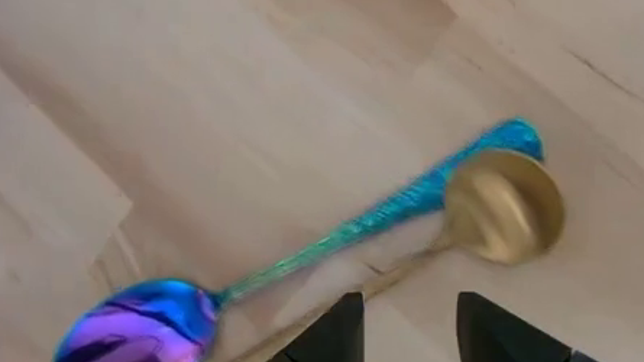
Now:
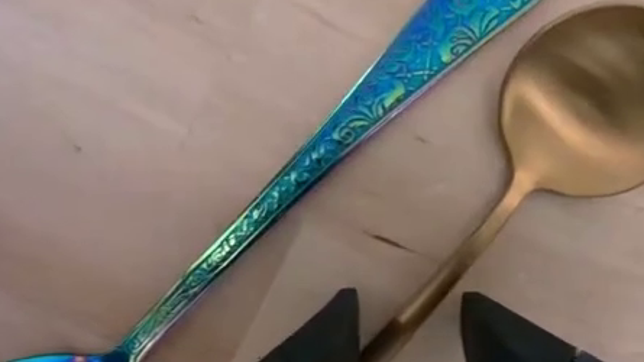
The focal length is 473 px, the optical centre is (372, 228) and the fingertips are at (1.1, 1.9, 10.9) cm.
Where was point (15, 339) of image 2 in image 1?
[171, 267]
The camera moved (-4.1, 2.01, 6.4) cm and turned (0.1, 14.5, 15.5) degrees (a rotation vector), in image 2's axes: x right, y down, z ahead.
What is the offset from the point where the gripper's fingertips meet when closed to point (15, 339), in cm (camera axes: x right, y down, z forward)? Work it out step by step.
Same point in image 1: (171, 267)
Lens distortion: small, but the point shifts too little to triangulate reliably
Depth by eye ≈ 10.5 cm
Right of the camera = (x − centre x) × depth / focal length = (15 − 372) × 10.5 / 473 = -7.9 cm
Down from the camera = (y − centre y) × depth / focal length = (339 − 228) × 10.5 / 473 = 2.5 cm
Offset = (right, down, depth) − fingertips = (-7.9, 2.5, 10.5) − (1.1, 1.9, 10.9) = (-9.0, 0.6, -0.4) cm
Would the fingertips close on that exact spot? no
